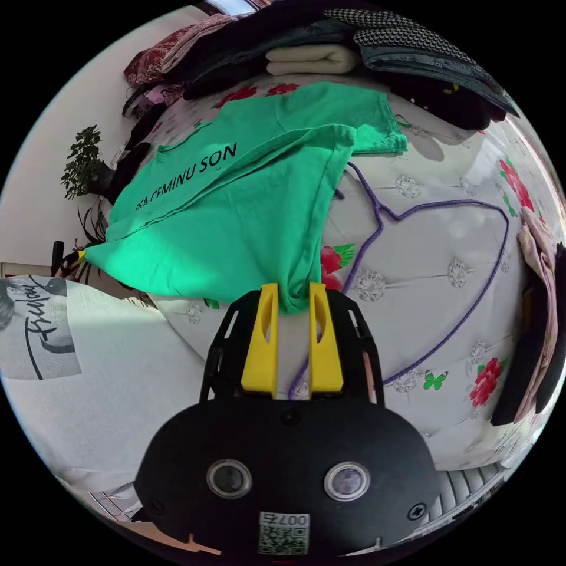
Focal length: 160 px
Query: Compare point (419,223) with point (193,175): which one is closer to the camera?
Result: Point (419,223)
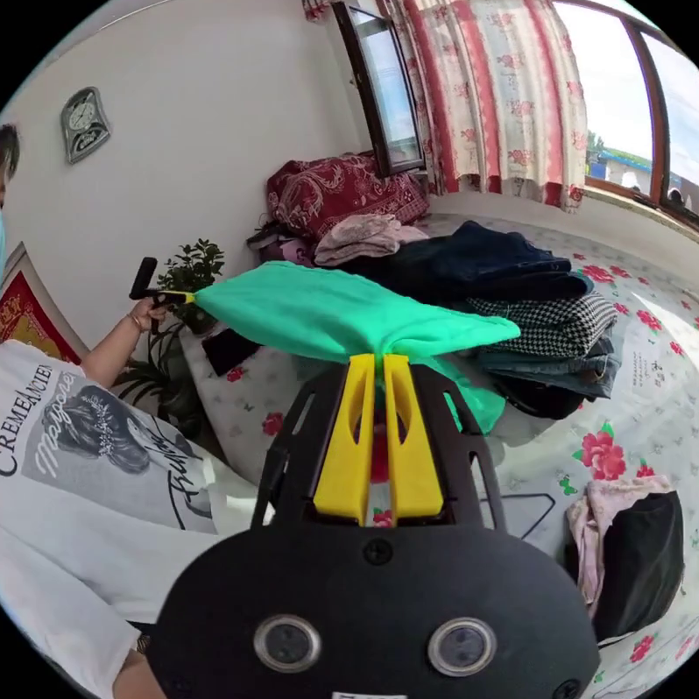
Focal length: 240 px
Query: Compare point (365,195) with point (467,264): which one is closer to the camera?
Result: Point (467,264)
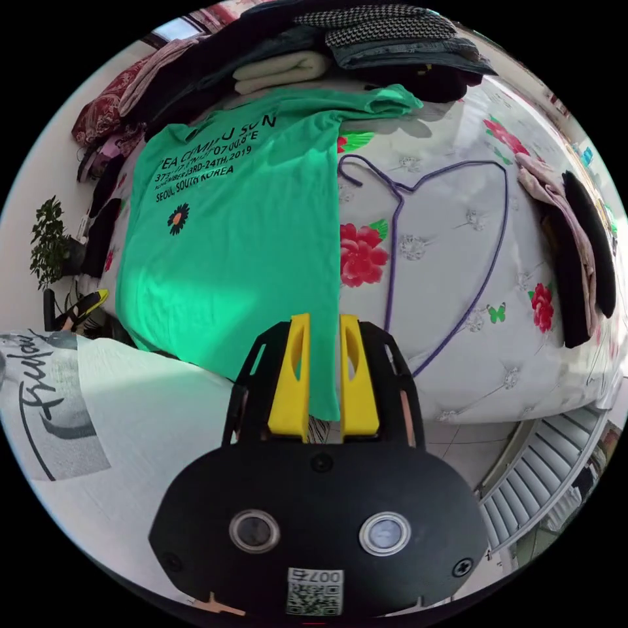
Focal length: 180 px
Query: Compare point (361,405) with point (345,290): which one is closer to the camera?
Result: Point (361,405)
